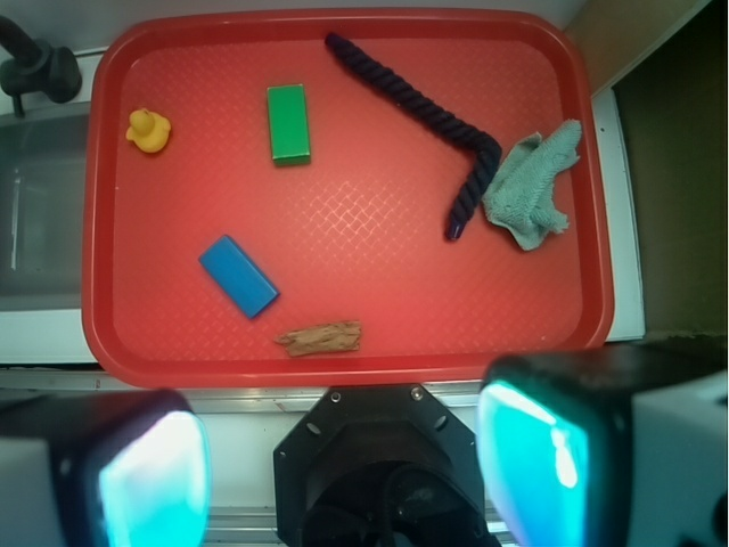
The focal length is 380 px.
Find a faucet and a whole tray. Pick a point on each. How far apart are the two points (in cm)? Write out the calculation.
Faucet: pixel (35, 70), depth ≈ 27.4 cm
Whole tray: pixel (342, 364), depth ≈ 28.2 cm
Difference across the image ≈ 34.2 cm
Depth difference = 28.2 - 27.4 = 0.8 cm
Distance = sqrt(difference across the image^2 + depth difference^2) = sqrt(34.2^2 + 0.8^2) = 34.2 cm
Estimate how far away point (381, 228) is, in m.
0.300
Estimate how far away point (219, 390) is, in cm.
28.7
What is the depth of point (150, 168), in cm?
30.1
